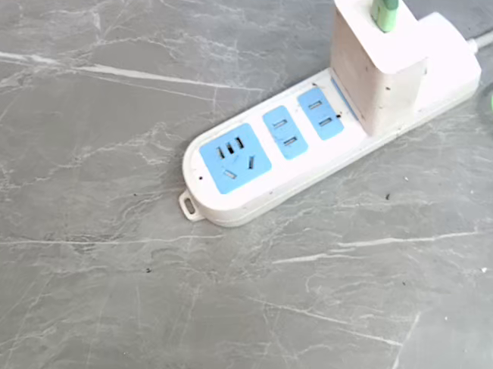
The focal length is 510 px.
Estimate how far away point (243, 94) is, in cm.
34.4
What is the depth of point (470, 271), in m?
0.30
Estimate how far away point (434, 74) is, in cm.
31.0
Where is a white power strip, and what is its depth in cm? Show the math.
Pixel: (297, 137)
Opposite edges: (182, 167), (446, 20)
Span in the image = √((446 - 182)² + (167 - 20)²) = 302 px
Physical span ≈ 18.4 cm
Distance = focal length × physical span / span in the image = 510 × 18.4 / 302 = 31.1 cm
